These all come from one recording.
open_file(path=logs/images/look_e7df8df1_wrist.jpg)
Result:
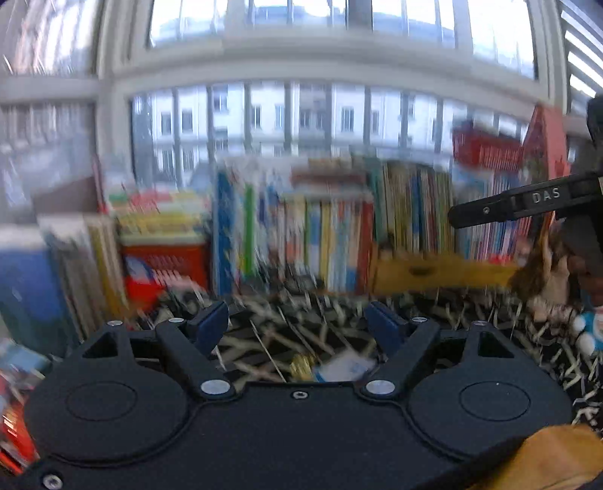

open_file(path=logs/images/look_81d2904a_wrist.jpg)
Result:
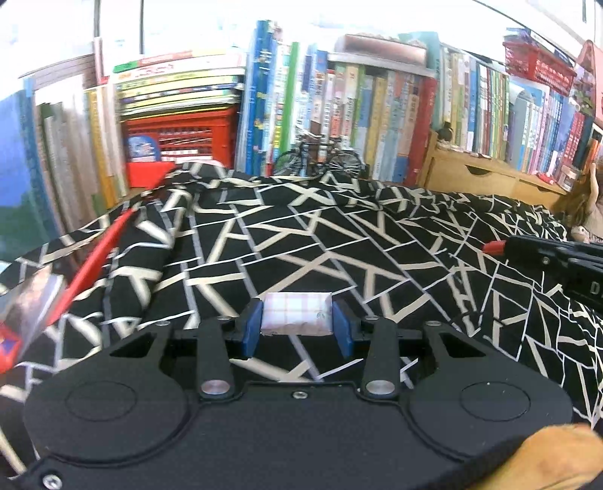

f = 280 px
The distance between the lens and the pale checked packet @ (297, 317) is 13.1 cm.
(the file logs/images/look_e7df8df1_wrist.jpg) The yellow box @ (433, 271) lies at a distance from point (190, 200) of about 57.3 cm.
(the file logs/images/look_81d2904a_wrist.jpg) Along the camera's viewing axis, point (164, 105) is 40.5 cm out.
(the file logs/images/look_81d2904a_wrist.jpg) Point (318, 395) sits 5.8 cm from the camera.
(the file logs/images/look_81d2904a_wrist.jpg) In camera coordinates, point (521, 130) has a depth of 45.3 cm.
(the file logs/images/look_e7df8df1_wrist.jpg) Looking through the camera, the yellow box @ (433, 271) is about 61.3 cm away.
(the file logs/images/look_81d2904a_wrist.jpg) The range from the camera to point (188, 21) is 56.0 cm.
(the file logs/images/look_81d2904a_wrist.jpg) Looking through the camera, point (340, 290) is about 30.7 cm away.
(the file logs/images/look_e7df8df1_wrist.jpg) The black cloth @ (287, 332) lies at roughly 52.6 cm from the camera.
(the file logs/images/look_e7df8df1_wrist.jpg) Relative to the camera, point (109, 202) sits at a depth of 55.4 cm.
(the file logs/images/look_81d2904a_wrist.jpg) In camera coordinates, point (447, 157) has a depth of 48.7 cm.
